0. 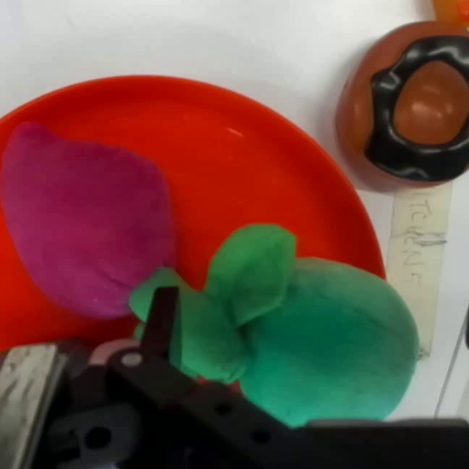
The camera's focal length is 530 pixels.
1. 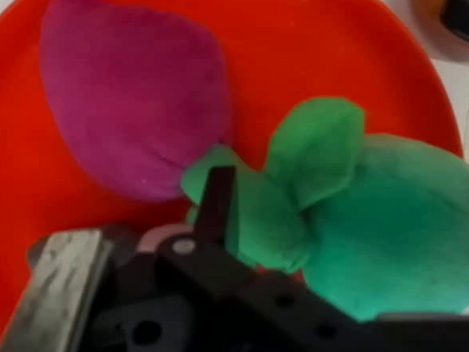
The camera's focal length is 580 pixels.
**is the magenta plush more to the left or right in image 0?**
left

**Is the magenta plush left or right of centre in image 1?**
left

